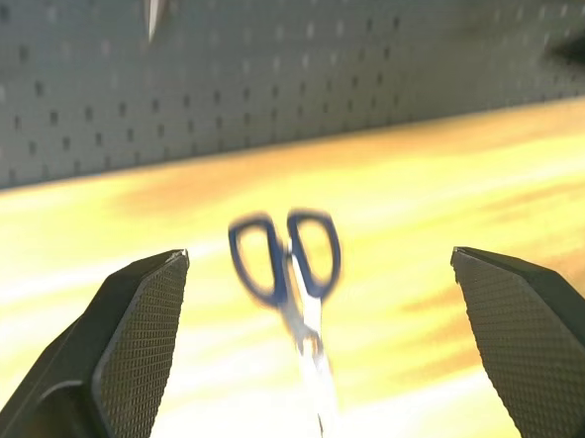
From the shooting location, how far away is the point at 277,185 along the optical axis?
0.336 meters

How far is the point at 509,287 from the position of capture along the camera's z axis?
3.15 inches

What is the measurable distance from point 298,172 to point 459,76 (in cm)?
18.5

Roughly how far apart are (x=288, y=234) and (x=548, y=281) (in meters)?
0.235

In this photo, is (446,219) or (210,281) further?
(446,219)

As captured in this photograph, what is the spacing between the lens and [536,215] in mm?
338

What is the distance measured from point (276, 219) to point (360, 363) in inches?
4.96

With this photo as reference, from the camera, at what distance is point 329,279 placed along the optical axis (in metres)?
0.283

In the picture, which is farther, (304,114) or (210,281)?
(304,114)

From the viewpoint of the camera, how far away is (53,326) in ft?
0.825

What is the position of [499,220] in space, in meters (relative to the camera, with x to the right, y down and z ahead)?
(0.175, 0.002, 0.330)

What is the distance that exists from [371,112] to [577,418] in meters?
0.341

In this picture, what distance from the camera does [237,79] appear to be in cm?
30.4

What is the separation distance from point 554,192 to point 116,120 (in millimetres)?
385

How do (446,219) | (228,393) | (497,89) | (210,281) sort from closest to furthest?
(228,393), (210,281), (446,219), (497,89)

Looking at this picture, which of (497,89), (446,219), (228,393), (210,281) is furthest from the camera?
(497,89)

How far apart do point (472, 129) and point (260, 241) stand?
26.3 cm

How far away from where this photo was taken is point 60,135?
29.6 centimetres

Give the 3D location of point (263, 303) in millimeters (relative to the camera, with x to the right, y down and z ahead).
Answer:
(-20, 58, 269)

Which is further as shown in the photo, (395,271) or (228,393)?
(395,271)

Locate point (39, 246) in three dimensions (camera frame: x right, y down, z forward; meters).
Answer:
(-0.189, 0.021, 0.287)

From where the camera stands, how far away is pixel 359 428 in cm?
22.4

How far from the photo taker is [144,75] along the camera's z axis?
279 millimetres
